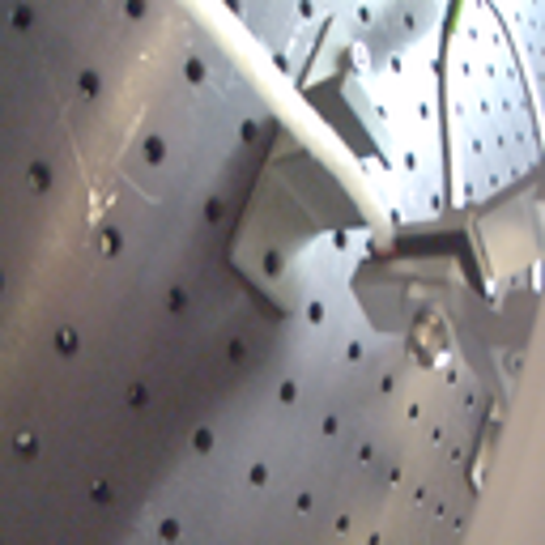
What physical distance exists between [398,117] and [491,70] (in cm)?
11.7

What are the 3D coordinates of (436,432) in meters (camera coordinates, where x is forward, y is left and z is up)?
(0.217, -0.083, -0.061)

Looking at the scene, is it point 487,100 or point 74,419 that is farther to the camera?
point 487,100

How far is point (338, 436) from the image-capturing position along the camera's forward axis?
17.1 cm

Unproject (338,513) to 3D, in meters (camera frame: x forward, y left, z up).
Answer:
(0.172, -0.025, -0.073)

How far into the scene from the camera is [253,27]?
0.146m

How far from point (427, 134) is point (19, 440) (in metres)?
0.196

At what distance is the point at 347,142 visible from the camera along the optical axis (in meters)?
0.153

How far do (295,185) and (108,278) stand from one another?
0.065m

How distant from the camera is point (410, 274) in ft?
0.382

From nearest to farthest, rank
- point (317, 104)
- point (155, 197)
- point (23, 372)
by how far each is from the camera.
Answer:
1. point (23, 372)
2. point (155, 197)
3. point (317, 104)

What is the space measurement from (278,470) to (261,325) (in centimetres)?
4.0

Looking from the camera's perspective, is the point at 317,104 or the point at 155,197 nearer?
the point at 155,197

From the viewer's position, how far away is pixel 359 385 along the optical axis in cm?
17.8

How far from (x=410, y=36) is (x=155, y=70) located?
0.133 meters

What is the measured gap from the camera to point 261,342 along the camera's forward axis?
0.149m

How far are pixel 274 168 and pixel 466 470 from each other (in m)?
0.179

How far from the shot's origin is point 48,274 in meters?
0.108

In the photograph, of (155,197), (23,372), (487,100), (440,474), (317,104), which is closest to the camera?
(23,372)

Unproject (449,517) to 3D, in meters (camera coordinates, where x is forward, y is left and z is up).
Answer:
(0.225, -0.097, -0.102)

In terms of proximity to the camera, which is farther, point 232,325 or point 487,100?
point 487,100

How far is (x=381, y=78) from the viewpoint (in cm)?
18.6

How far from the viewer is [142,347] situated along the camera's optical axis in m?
0.125
